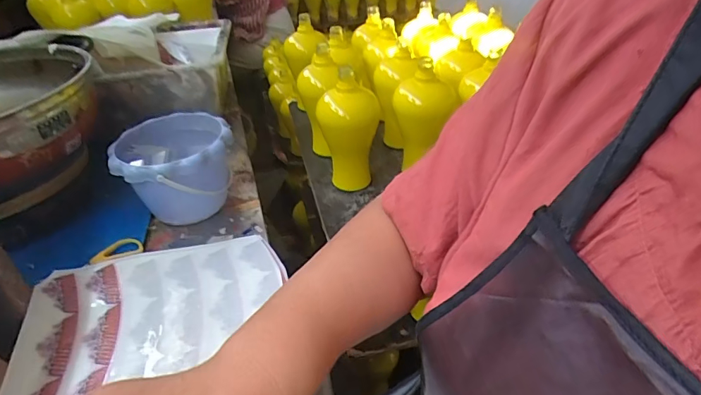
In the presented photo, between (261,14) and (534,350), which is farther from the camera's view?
(261,14)

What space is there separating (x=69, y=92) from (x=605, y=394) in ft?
2.031

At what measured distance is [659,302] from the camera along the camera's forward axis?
0.183 meters

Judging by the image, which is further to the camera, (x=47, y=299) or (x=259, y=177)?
(x=259, y=177)

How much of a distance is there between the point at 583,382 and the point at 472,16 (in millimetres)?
996

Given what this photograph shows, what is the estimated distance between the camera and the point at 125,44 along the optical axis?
769 mm

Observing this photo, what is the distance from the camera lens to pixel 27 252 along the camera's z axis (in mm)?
593

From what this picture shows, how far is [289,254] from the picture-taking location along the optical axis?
4.273 ft

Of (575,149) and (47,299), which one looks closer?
(575,149)

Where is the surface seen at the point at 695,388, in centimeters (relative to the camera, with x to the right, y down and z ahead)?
(12.5, 6.9, 16.5)

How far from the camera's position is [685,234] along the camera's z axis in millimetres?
175

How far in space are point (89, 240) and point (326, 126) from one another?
15.33 inches

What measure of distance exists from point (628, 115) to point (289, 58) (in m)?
0.875

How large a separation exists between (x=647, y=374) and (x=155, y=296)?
1.618 feet

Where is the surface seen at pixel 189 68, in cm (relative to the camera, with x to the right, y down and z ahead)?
(-27.7, -22.2, 78.0)

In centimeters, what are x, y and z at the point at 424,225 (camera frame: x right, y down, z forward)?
(5.4, 2.0, 32.8)

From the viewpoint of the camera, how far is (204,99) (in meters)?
0.814

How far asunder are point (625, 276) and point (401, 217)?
17.5cm

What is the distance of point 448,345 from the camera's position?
0.255 metres

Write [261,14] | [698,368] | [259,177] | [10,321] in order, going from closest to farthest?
1. [698,368]
2. [10,321]
3. [259,177]
4. [261,14]

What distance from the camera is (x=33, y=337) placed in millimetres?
480

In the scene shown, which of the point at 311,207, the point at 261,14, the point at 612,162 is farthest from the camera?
the point at 261,14

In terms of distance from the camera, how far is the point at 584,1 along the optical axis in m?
0.223
